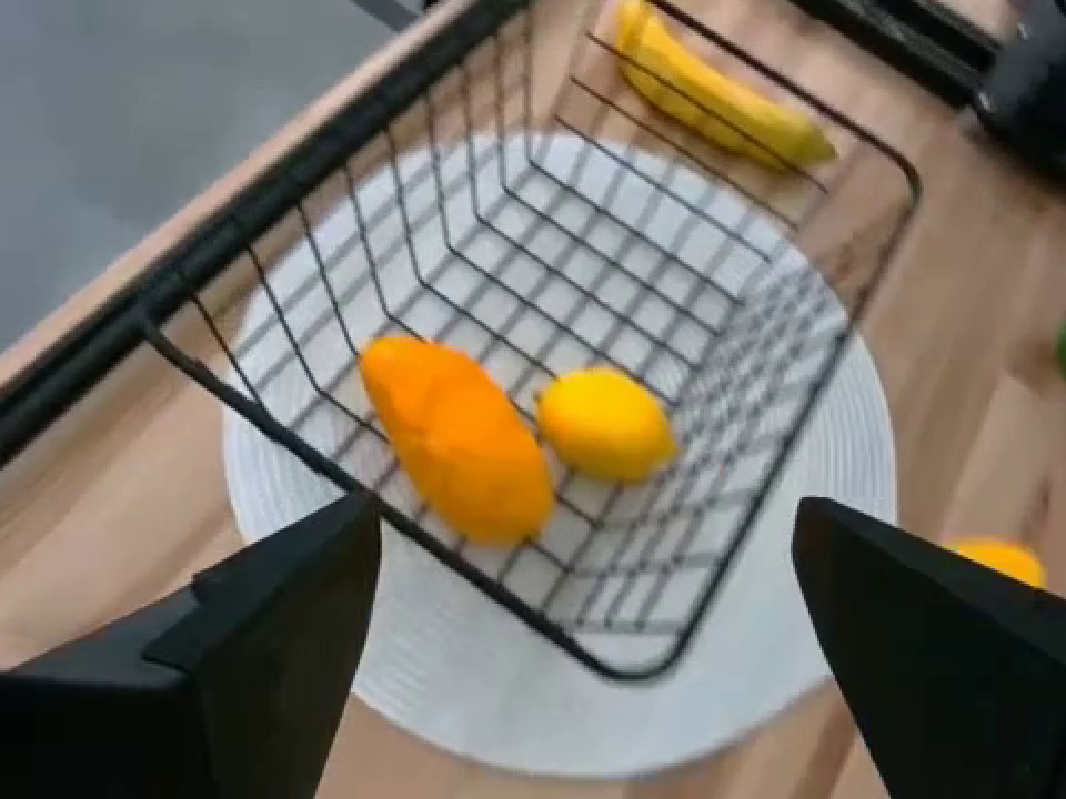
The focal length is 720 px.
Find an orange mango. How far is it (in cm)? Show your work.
Position in the image: (460, 433)
Endpoints: (389, 336), (526, 541)
Apparent size = √((526 - 389)² + (541 - 336)²) = 247 px
Physical size ≈ 11.6 cm
Depth = focal length × physical size / apparent size = 720 × 11.6 / 247 = 33.8 cm
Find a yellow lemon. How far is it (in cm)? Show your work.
Position in the image: (605, 422)
Endpoints: (566, 372), (645, 477)
Apparent size = √((645 - 566)² + (477 - 372)²) = 131 px
Physical size ≈ 6.4 cm
Depth = focal length × physical size / apparent size = 720 × 6.4 / 131 = 35.2 cm
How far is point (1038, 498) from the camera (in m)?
0.428
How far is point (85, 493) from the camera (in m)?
0.328
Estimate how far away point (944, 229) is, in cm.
50.0
